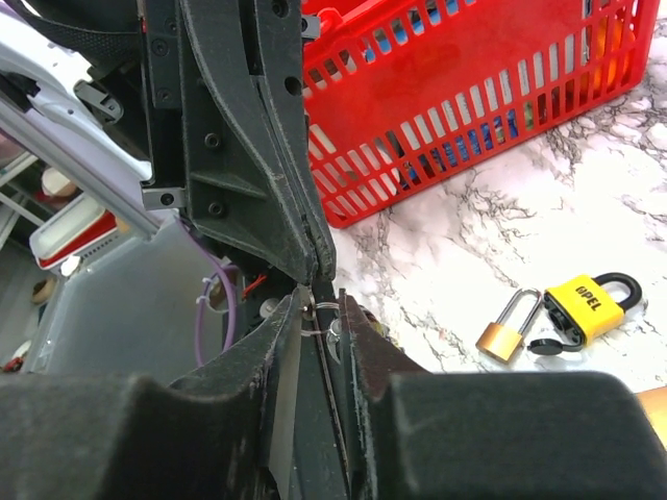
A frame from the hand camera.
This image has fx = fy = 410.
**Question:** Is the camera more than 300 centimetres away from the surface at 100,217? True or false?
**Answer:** false

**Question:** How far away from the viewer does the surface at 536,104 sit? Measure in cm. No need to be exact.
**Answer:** 43 centimetres

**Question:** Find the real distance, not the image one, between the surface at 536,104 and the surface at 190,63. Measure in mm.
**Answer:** 384 millimetres

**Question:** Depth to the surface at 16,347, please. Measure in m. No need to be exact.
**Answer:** 2.31 metres

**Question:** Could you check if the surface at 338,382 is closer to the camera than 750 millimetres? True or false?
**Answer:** true

